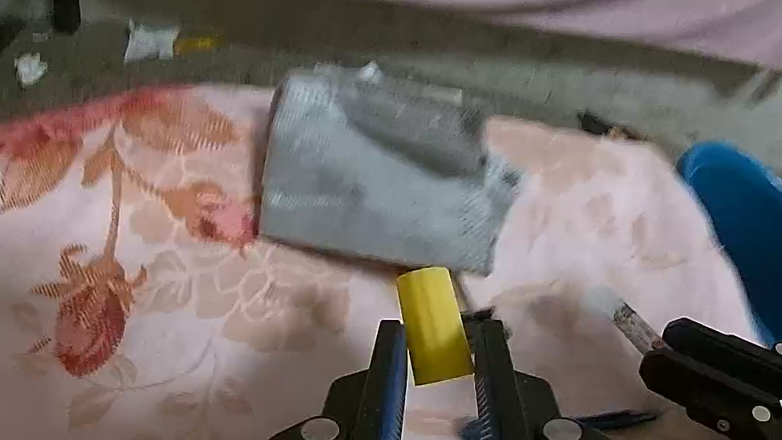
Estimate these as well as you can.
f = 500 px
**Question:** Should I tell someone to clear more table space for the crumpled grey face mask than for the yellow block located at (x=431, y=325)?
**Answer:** Yes

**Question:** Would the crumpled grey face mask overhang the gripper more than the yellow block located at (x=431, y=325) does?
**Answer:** Yes

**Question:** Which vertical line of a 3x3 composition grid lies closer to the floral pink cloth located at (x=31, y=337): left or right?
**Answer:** Left

